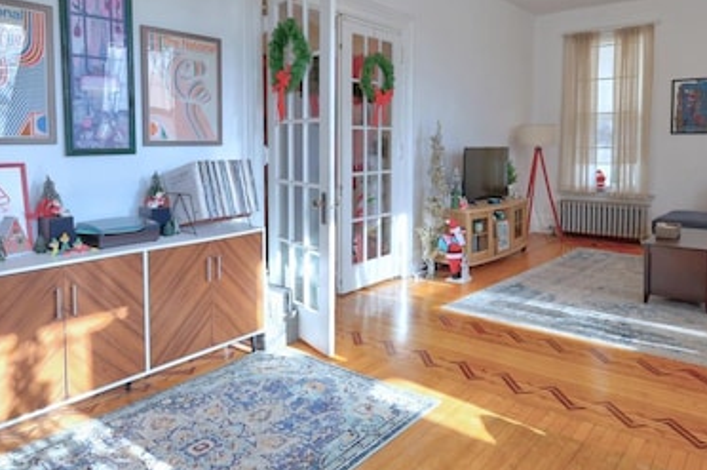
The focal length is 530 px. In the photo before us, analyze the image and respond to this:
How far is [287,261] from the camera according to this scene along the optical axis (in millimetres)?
3703

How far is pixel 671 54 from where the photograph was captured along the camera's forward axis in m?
6.11

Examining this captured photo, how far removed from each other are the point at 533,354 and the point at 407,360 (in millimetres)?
778

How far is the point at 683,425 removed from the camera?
2.49m

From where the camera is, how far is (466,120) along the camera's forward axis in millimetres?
5850

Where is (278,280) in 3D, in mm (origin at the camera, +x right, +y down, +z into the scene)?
(-522, 303, 3824)

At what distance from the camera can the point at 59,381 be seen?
2507 mm

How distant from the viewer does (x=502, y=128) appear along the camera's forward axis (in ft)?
21.6

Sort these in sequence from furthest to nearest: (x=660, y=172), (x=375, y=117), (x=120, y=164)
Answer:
(x=660, y=172), (x=375, y=117), (x=120, y=164)

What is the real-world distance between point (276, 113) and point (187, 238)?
3.70 feet

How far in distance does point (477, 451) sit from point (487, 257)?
329cm

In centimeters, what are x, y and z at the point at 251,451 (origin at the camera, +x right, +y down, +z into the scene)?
(-42, 89, 234)

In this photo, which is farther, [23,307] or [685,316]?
[685,316]

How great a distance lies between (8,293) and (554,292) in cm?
390

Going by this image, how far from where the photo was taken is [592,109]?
6.80 meters

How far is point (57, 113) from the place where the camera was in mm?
2694

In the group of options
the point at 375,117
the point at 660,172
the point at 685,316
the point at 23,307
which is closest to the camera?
the point at 23,307

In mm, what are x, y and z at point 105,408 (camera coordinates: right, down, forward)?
(-1195, 819, 2736)

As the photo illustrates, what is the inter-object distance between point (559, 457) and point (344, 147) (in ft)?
9.20

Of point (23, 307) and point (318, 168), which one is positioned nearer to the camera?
point (23, 307)

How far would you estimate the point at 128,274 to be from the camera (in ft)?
8.77

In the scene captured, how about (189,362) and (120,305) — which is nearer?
(120,305)

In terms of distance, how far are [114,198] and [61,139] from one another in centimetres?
41
